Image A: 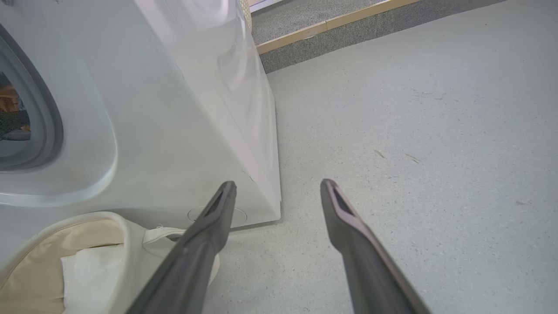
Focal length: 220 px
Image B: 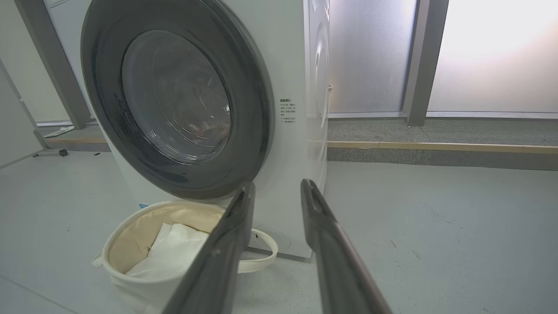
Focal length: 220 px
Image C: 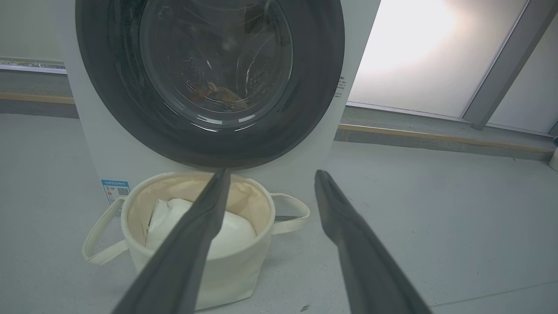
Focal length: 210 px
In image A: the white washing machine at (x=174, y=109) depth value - 220 millimetres.
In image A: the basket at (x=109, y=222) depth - 361 millimetres.
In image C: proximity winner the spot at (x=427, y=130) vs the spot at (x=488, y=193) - The spot at (x=488, y=193).
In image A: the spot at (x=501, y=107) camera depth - 487 millimetres.
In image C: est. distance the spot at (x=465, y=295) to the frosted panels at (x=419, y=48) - 1479 millimetres.
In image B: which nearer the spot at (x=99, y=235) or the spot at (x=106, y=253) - The spot at (x=106, y=253).
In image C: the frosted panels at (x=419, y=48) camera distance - 1442 millimetres.
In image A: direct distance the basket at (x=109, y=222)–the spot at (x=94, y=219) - 31 millimetres.
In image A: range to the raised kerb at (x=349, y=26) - 790 millimetres.
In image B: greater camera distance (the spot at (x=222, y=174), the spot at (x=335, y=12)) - The spot at (x=335, y=12).
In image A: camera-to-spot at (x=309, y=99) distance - 718 millimetres.
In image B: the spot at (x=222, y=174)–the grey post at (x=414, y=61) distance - 1161 millimetres.
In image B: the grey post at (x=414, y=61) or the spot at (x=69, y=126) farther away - The spot at (x=69, y=126).
